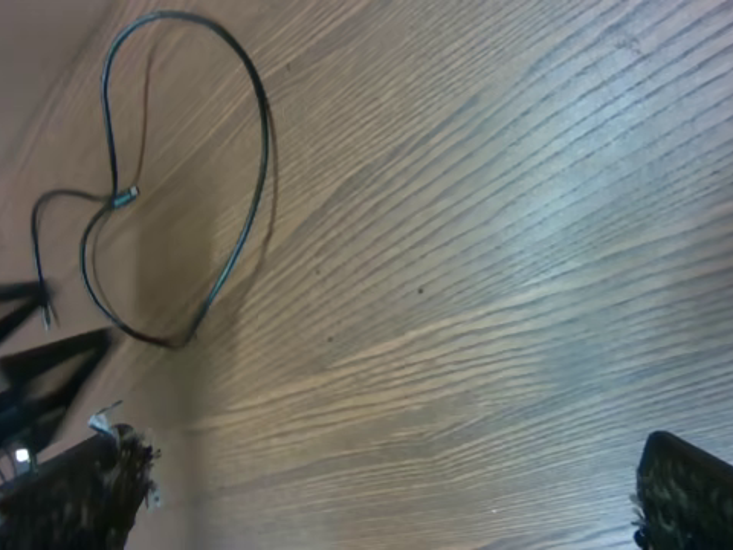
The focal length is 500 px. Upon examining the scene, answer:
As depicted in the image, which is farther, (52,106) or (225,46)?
(52,106)

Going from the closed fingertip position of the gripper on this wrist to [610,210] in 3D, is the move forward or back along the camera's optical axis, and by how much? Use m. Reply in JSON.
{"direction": "forward", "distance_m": 0.179}

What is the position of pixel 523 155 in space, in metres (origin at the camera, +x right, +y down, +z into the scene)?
(0.095, -0.073, 0.294)

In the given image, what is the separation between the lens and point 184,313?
0.489m

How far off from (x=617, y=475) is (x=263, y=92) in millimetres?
369

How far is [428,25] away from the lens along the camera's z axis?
0.310 m

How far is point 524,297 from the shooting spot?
31.0cm

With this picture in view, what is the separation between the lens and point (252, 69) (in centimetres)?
39.1

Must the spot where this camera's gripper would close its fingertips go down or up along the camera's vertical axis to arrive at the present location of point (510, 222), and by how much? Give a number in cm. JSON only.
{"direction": "up", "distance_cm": 6.7}

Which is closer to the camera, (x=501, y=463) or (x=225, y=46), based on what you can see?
(x=501, y=463)

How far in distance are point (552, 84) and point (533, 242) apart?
92 mm

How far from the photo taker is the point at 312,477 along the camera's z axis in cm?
43.9

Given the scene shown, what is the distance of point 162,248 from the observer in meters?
0.488

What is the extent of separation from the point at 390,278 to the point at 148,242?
0.269 meters

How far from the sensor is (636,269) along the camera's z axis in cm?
27.2

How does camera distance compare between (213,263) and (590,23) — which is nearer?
(590,23)

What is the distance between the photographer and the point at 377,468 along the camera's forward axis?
1.307 ft

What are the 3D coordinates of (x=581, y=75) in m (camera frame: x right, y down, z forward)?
(0.121, -0.112, 0.269)

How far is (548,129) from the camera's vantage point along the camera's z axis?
28.3 cm

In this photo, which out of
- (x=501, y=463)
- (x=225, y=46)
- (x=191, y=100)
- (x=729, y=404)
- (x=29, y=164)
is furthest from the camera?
(x=29, y=164)

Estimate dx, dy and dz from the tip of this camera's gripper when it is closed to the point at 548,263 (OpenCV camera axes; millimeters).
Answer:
(106, -41, 203)

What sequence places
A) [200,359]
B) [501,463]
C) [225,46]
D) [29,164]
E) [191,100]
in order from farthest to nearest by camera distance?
[29,164] → [200,359] → [191,100] → [225,46] → [501,463]

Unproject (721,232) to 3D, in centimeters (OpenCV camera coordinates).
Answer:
(18.7, -2.2, 24.7)

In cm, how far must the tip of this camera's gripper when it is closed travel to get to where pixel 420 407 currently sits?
28.1

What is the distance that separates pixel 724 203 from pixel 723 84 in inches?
2.36

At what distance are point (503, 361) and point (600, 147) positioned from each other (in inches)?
5.78

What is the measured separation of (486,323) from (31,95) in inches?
21.40
